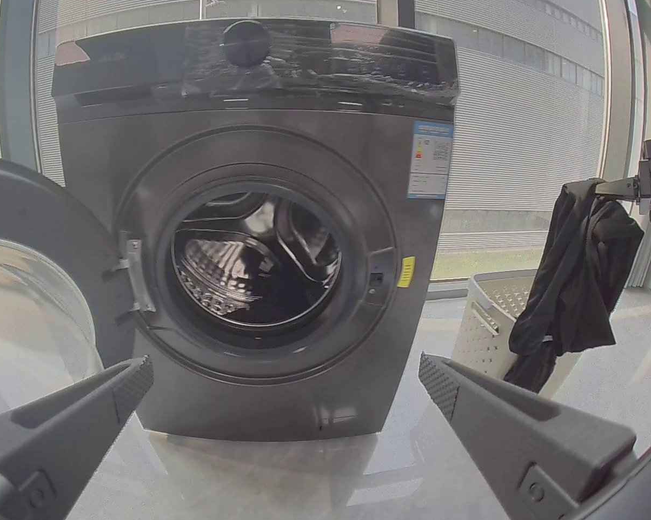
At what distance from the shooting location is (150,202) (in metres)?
0.345

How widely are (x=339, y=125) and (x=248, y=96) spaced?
4.85 inches

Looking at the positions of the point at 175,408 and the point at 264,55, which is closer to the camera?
the point at 264,55

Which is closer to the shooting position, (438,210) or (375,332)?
(438,210)

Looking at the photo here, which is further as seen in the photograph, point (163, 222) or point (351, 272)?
point (351, 272)

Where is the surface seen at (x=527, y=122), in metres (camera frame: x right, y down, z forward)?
(0.959, -0.587, 1.073)

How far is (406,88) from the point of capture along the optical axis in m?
0.325

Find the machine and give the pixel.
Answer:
(259, 238)

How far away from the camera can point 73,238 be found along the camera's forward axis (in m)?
0.262

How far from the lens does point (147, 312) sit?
0.424 meters

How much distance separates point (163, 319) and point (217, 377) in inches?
6.14

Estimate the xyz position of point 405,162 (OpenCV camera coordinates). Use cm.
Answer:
(11.5, -13.4, 37.8)

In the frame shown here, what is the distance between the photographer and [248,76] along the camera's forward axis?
0.285m

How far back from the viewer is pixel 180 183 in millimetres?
342

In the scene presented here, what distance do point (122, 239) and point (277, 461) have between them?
0.593 metres

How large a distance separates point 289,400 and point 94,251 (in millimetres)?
457

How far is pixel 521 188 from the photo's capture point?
121.6 cm

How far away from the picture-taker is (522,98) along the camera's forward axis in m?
1.014
